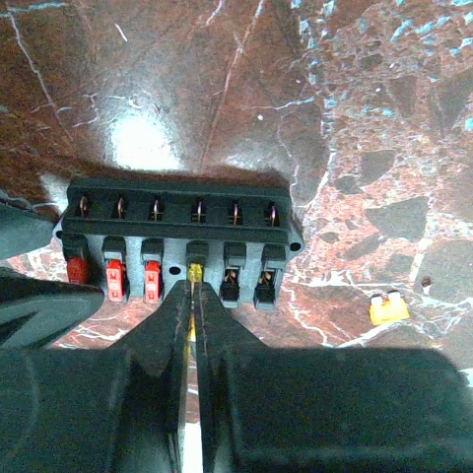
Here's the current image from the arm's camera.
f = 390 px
- Horizontal alignment with the thin yellow fuse at <391, 310> requires moving which way, left or right? Reply in plain English.
- Right, as far as I can tell.
- How far forward is the thin yellow fuse at <391, 310>, measured from the fingertips along where the gripper points (inches)? Reply in plain English.
- It's 0.8 in.
